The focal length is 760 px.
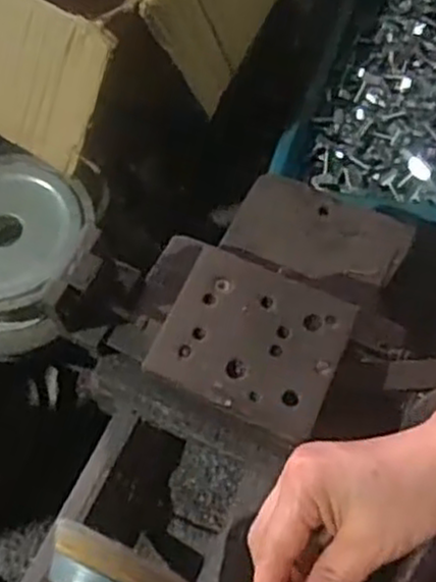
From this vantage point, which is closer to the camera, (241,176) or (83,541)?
(83,541)

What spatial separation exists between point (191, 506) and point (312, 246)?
0.879ft

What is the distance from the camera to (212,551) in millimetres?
501

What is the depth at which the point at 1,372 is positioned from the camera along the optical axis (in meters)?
0.719

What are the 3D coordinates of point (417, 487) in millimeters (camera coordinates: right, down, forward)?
(92, 90, 357)

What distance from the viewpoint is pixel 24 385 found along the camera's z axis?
72.1cm

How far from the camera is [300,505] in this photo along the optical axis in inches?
14.10

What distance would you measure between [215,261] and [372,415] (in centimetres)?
14.2

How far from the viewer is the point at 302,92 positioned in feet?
2.673

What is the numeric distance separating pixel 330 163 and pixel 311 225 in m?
0.218

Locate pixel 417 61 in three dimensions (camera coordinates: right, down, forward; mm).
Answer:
(215, -249, 810)

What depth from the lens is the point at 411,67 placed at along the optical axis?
81.2cm

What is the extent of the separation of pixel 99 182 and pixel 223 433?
0.386 metres

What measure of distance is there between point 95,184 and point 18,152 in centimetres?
10.7

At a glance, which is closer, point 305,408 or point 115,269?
point 305,408

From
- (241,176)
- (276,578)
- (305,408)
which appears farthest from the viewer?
(241,176)

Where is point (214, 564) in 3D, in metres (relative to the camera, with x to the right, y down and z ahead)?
(-0.003, 0.173, 0.492)

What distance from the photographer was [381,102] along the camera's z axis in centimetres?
80.9

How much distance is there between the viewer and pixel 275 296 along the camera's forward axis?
1.607ft

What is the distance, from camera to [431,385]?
0.495m

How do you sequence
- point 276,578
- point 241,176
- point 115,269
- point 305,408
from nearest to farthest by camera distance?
point 276,578 < point 305,408 < point 115,269 < point 241,176

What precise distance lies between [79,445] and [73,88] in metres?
0.330
